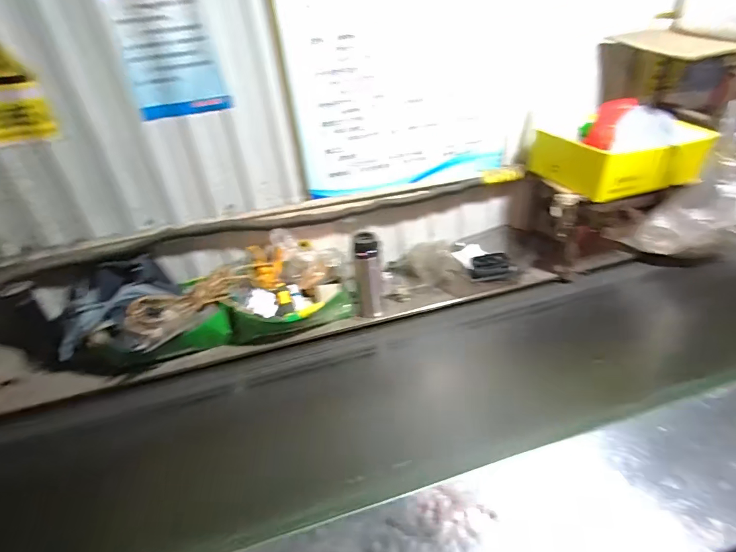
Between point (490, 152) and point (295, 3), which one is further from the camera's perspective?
point (490, 152)

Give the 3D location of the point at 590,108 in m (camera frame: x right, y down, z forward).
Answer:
(0.624, -0.470, 1.177)

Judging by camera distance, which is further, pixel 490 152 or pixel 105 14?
pixel 490 152

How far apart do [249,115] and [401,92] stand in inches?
14.98

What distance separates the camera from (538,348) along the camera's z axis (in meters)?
1.752

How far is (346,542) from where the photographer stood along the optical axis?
656 millimetres

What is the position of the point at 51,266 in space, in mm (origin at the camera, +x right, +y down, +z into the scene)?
(-803, -24, 1064)

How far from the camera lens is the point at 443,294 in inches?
47.04

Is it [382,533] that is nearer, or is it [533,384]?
[382,533]

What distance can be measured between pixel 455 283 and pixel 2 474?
1312mm

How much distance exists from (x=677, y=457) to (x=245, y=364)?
0.997 meters

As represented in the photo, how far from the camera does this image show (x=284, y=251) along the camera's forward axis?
115.4cm

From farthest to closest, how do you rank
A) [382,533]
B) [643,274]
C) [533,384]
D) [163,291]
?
[533,384]
[643,274]
[163,291]
[382,533]

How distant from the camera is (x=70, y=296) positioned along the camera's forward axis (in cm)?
122.4

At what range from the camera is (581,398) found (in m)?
1.646

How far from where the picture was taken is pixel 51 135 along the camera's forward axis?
0.949 metres

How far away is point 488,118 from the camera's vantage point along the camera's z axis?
3.788 ft

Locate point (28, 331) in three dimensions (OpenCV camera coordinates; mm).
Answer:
(-1086, 179, 1341)

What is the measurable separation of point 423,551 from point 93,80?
1086mm

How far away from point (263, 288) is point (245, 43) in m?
0.592

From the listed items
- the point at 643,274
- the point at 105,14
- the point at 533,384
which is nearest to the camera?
the point at 105,14

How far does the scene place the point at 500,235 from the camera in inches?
51.76

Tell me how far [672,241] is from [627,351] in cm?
50.3
